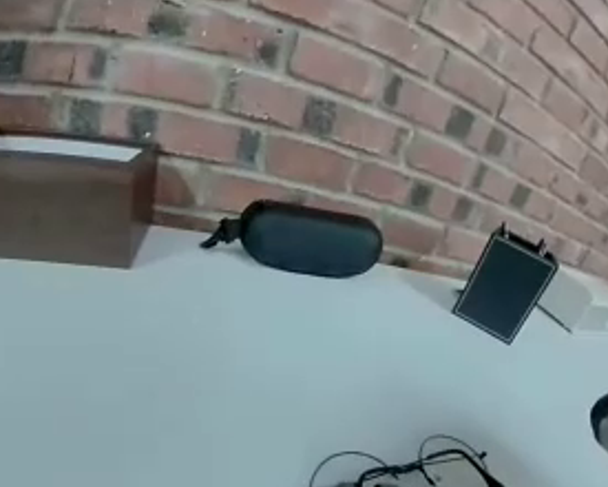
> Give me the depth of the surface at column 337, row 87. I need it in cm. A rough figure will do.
40 cm
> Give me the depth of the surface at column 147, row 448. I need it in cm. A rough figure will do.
15 cm
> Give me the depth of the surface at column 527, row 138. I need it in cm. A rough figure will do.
47 cm
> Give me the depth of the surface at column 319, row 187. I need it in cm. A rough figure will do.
44 cm
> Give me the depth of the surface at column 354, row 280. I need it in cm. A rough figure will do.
41 cm
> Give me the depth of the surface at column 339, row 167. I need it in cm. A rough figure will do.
44 cm
